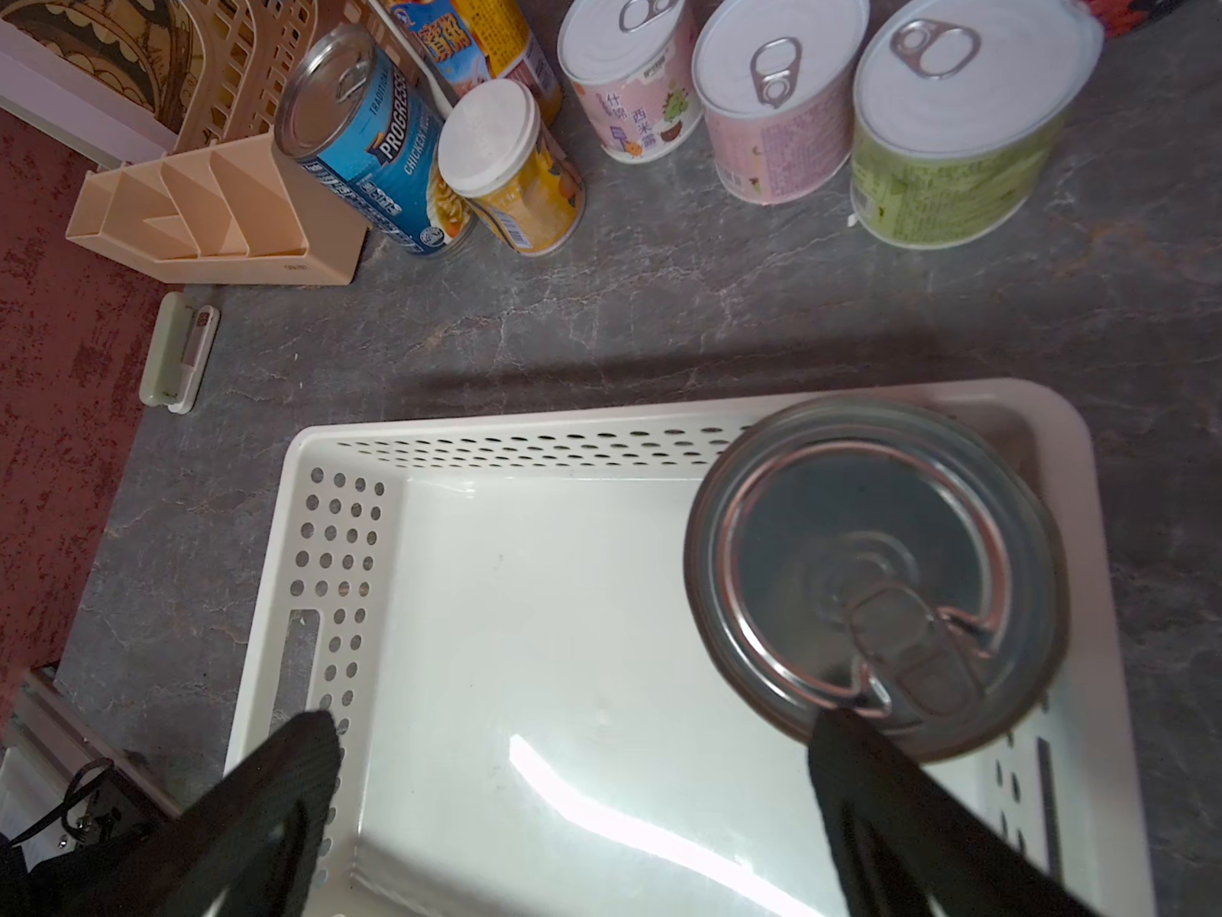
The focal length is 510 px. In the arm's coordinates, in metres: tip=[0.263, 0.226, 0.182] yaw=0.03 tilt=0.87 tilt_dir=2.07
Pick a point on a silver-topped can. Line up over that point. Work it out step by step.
Silver-topped can: pixel (871, 571)
Going straight down, the gripper lands at: (740, 666)
Gap right in the picture ≈ 0.055 m
Gap up in the picture ≈ 0.031 m
Picture right, in the arm's axes = (cos(yaw), sin(yaw)) = (cos(0.03), sin(0.03)) = (1.000, 0.030)
Picture up, in the arm's axes = (-sin(yaw), cos(yaw)) = (-0.030, 1.000)
Move = gap right × picture right + gap up × picture up = 0.055 × (1.000, 0.030) + 0.031 × (-0.030, 1.000) = (0.054, 0.033) m
Goal = tip + move = (0.263, 0.226) + (0.054, 0.033) = (0.317, 0.259) m
Length of the move = √(0.054² + 0.033²) = 0.063 m
Lined up before the move (within 0.02 m)? 0.063 ≥ 0.02, so no
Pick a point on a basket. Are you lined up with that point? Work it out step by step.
Basket: pixel (477, 633)
Going straight down, the gripper lands at: (740, 666)
Gap right in the picture ≈ -0.149 m
Gap up in the picture ≈ 0.010 m
Picture right, in the arm's axes = (cos(yaw), sin(yaw)) = (cos(0.03), sin(0.03)) = (1.000, 0.030)
Picture up, in the arm's axes = (-sin(yaw), cos(yaw)) = (-0.030, 1.000)
Move = gap right × picture right + gap up × picture up = -0.149 × (1.000, 0.030) + 0.010 × (-0.030, 1.000) = (-0.149, 0.006) m
Goal = tip + move = (0.263, 0.226) + (-0.149, 0.006) = (0.114, 0.232) m
Length of the move = √((-0.149)² + 0.006²) = 0.149 m
Lined up (within 0.02 m)? 0.149 ≥ 0.02, so no
